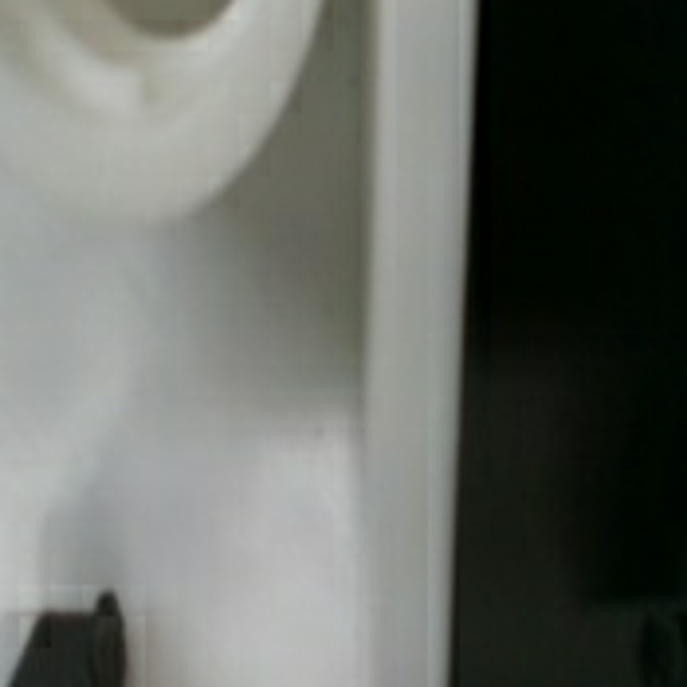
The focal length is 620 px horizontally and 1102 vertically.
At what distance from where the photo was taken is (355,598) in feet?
0.284

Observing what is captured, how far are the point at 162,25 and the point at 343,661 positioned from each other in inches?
2.13

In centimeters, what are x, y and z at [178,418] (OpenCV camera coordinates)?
(-2.2, 0.6, 8.2)

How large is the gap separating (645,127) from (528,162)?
0.047 ft

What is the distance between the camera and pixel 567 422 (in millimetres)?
84

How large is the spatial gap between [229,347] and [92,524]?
0.025 m

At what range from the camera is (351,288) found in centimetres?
7.7

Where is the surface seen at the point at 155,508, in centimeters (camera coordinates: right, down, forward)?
(-2.6, 1.3, 8.5)

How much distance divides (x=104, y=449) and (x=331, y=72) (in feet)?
0.136

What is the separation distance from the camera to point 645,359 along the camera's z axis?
0.271 feet

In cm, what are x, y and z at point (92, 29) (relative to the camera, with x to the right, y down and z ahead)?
(-2.8, -1.9, 6.8)

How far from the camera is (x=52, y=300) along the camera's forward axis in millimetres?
78

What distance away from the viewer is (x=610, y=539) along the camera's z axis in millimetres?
89

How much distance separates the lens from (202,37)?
70 mm

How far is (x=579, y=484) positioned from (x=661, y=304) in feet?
0.057

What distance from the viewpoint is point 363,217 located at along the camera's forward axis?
0.073 m

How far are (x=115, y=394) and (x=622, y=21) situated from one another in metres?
0.068

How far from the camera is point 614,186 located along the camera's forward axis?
0.077m
